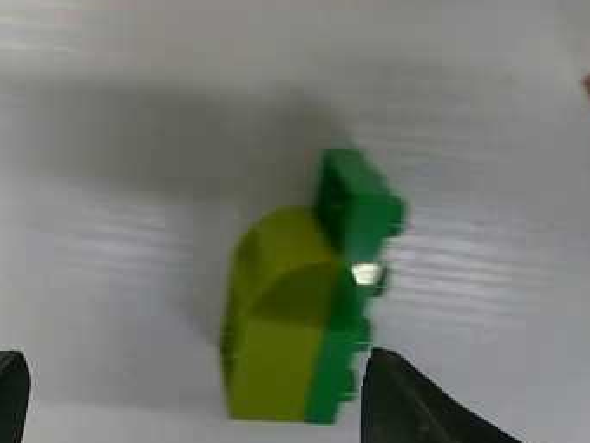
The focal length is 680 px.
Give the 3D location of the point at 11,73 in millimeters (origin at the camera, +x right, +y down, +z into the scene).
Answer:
(-66, -35, 155)

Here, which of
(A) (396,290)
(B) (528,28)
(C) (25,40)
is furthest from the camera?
(A) (396,290)

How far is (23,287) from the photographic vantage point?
0.177m

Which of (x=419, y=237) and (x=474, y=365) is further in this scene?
(x=474, y=365)

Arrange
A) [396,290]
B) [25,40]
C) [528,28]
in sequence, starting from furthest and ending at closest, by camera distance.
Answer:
1. [396,290]
2. [528,28]
3. [25,40]

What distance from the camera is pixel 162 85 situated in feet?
0.536

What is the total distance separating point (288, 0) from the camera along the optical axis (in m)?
0.162

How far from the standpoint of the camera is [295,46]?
0.545 ft

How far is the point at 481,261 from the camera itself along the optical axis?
20.0 centimetres

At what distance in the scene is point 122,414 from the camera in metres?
0.199

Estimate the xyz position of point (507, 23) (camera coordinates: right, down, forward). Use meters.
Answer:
(0.049, -0.046, 0.174)

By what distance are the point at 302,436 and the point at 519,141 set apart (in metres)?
0.107

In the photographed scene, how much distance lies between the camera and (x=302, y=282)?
15.8 centimetres

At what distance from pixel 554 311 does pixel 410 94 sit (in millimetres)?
83

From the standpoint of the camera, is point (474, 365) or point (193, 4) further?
point (474, 365)

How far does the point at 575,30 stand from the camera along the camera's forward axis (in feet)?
0.584

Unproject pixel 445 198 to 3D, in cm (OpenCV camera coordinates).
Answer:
(3.9, -0.5, 19.0)

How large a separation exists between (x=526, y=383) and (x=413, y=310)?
0.163ft

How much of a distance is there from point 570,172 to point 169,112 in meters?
0.107

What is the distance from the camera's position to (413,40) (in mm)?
171

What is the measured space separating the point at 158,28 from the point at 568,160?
0.364 feet

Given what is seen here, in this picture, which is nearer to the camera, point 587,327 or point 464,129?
point 464,129

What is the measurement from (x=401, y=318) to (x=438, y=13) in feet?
0.274
